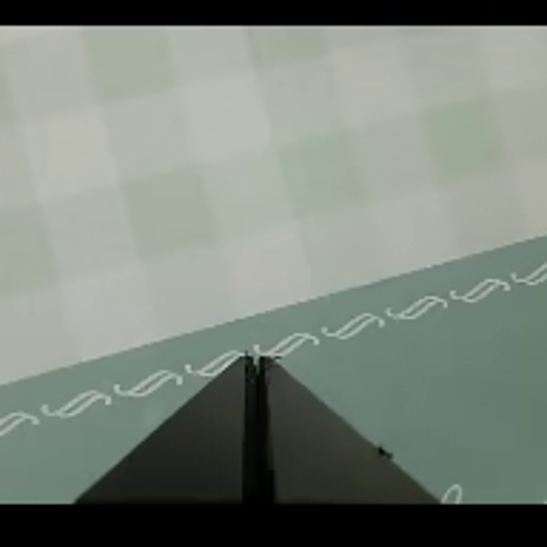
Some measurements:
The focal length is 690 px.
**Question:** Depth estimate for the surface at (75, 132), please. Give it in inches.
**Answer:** It's roughly 12.9 in from the lens.

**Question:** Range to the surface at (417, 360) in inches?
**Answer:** Roughly 13.7 in.

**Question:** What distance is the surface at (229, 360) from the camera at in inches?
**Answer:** I'd say 13.2 in.

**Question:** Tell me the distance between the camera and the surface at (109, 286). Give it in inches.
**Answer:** Roughly 12.9 in from the viewpoint.

